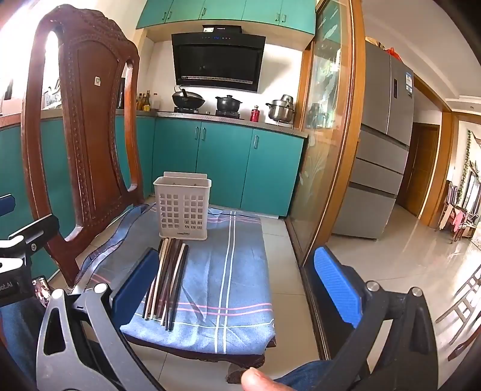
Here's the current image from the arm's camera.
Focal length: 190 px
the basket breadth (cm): 13
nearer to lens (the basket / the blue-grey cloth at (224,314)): blue-grey cloth
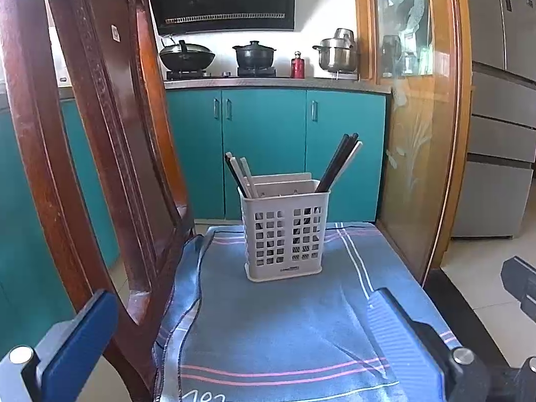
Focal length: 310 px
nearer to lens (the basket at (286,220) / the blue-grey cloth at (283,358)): blue-grey cloth
